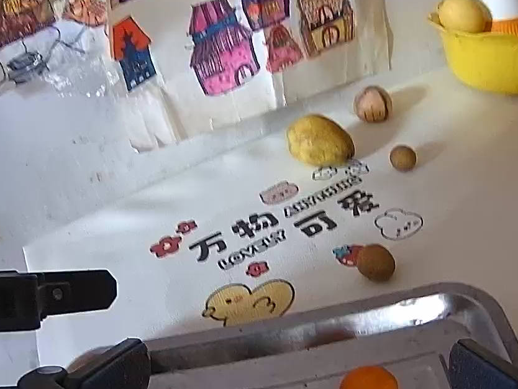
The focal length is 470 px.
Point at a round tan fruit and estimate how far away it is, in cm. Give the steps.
Pixel: (374, 104)
Edge pixels: (353, 104), (391, 104)
Size in the image = 391 - 353 = 38 px
Real size ≈ 4.6 cm
Depth = focal length * real size / size in the image = 470 * 4.6 / 38 = 56.9 cm
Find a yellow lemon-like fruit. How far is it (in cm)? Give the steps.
Pixel: (318, 139)
Edge pixels: (287, 143), (351, 138)
Size in the image = sqrt((351 - 287)^2 + (143 - 138)^2) = 64 px
Real size ≈ 6.7 cm
Depth = focal length * real size / size in the image = 470 * 6.7 / 64 = 49.2 cm
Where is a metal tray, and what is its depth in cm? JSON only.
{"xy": [473, 306], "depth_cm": 28.1}
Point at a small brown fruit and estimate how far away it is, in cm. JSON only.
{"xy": [377, 263], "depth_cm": 34.2}
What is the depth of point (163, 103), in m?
0.495
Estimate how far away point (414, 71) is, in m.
0.649
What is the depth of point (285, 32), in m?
0.521
